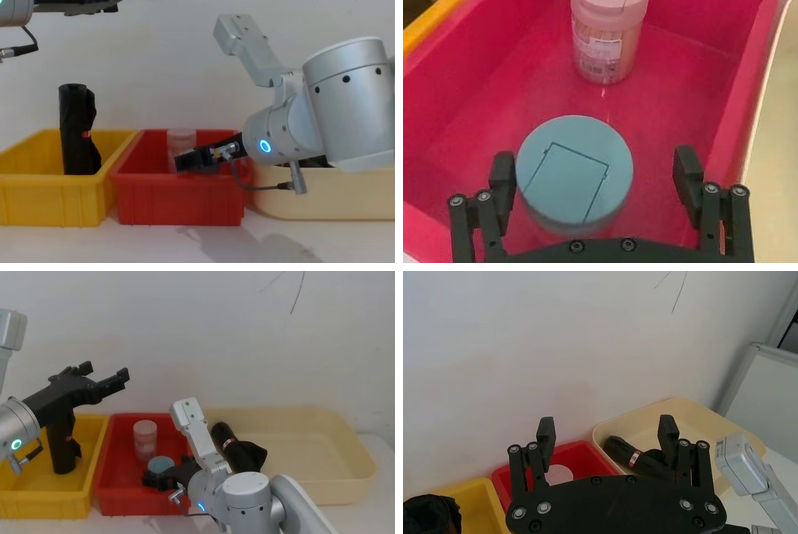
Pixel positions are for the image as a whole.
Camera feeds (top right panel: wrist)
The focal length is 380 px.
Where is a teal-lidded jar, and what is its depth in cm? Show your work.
Pixel: (573, 180)
Opposite edges: (525, 202), (624, 140)
Span in pixels = √((624 - 525)² + (202 - 140)²) = 117 px
Physical span ≈ 5.0 cm
Depth = focal length · physical span / span in pixels = 380 · 5.0 / 117 = 16.2 cm
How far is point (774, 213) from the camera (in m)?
0.233
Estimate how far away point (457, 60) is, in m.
0.242
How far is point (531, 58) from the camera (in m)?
0.300
